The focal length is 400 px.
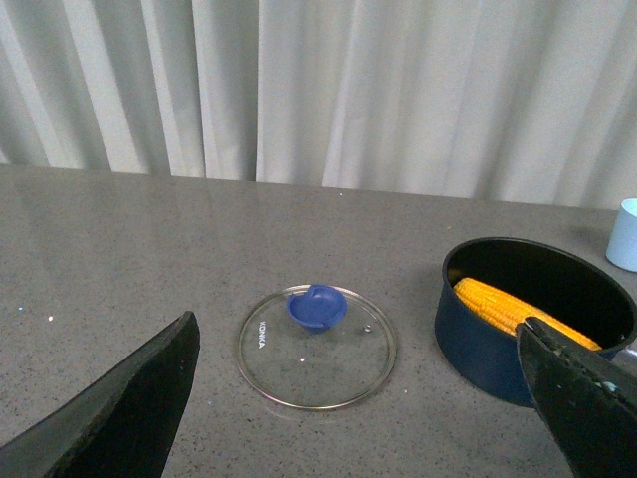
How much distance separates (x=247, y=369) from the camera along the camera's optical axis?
15.22 inches

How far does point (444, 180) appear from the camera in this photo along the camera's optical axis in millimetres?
717

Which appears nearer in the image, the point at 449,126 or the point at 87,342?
the point at 87,342

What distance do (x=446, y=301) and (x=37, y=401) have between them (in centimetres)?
38.9

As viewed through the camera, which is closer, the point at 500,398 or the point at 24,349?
the point at 500,398

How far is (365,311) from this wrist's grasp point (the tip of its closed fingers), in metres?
0.368

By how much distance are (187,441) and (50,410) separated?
0.132m

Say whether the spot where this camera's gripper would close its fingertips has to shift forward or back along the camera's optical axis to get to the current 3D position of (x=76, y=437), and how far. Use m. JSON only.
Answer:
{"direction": "back", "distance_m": 0.041}

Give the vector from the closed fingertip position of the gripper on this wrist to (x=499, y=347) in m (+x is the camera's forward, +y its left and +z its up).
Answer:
(0.231, -0.144, -0.064)

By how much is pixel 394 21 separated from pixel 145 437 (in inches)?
26.18

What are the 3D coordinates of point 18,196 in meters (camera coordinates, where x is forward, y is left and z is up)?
(0.717, 0.546, 0.088)

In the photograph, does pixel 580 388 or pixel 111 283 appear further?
pixel 111 283

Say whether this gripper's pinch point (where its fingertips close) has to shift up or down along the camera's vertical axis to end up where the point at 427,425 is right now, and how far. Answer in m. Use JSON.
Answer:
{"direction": "down", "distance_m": 0.134}

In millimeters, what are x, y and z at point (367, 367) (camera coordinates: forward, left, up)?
(393, -50, -122)

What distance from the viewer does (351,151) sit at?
0.711m

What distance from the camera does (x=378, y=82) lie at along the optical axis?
0.654 meters

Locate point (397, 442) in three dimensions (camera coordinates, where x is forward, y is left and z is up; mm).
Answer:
(328, -66, -164)

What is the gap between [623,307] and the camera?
35.2cm

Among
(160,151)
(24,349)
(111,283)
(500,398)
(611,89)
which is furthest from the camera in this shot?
(160,151)

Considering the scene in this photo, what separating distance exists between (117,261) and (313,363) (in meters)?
0.324

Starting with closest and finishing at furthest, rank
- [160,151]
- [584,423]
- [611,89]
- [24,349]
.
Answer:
[584,423] < [24,349] < [611,89] < [160,151]

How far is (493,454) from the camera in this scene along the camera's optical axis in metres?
0.319

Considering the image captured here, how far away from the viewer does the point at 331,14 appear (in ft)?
1.981

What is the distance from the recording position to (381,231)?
0.620 m

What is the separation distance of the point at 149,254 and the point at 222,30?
1.186 ft

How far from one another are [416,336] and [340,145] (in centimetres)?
39.1

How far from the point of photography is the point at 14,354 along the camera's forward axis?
0.403 meters
